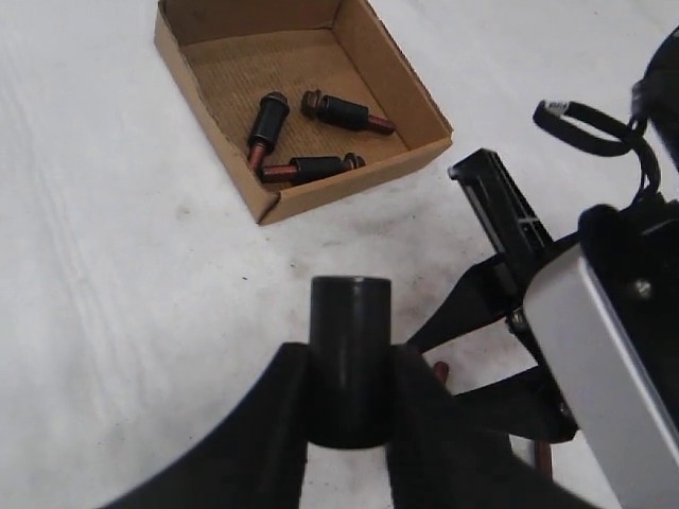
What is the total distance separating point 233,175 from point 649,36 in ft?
2.089

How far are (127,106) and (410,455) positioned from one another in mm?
300

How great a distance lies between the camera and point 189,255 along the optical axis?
0.974 feet

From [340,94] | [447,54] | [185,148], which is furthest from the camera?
[447,54]

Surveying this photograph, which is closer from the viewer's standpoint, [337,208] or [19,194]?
[19,194]

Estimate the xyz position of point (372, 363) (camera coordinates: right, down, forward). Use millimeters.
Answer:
(6, 26, 103)

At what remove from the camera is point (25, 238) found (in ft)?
0.874

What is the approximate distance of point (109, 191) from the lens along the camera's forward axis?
29.5 cm

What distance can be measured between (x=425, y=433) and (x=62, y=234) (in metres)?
0.251

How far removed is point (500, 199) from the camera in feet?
0.721

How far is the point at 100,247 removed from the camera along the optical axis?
0.915 ft

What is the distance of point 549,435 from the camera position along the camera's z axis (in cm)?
20.1

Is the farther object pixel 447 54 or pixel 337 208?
pixel 447 54

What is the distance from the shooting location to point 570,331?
13.1 cm

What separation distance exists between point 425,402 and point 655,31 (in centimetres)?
79.3

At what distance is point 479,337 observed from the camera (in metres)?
0.352

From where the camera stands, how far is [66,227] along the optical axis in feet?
0.908

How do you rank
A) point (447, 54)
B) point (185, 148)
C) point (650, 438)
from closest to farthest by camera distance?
point (650, 438)
point (185, 148)
point (447, 54)

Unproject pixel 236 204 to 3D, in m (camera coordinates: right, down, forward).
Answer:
(-0.065, -0.017, 0.324)

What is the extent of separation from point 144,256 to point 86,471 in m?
0.107

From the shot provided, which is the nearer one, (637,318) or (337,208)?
(637,318)

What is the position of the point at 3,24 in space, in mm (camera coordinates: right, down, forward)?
(-202, -124, 316)

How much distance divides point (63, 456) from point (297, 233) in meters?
0.169
